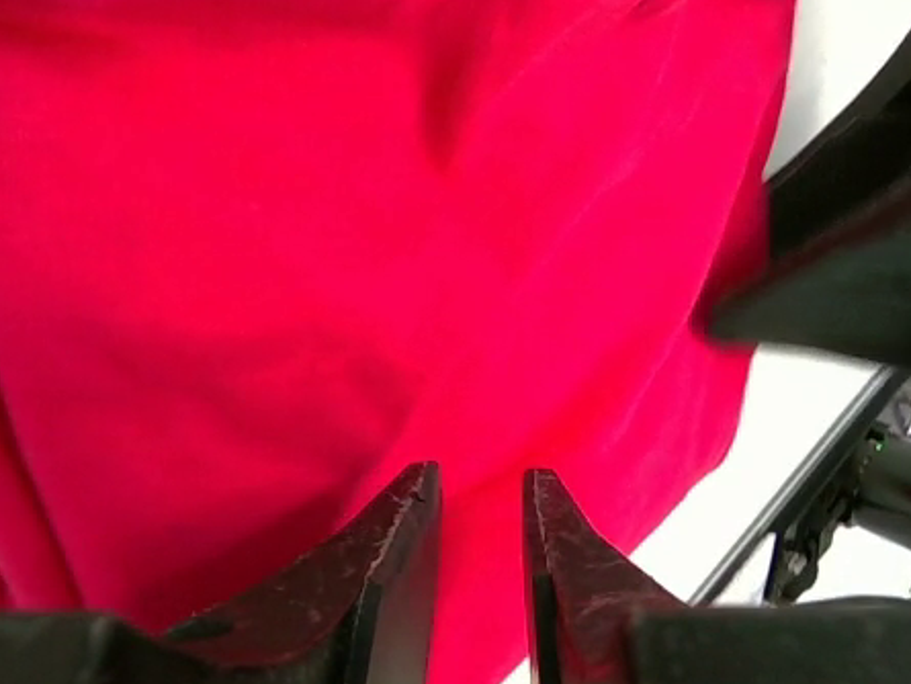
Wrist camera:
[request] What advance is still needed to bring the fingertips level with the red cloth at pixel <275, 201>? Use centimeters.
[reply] 2.6
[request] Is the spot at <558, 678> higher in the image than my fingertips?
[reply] no
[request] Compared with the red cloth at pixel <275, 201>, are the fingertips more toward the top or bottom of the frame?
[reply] bottom
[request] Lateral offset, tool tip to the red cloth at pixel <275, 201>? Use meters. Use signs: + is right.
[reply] -0.033
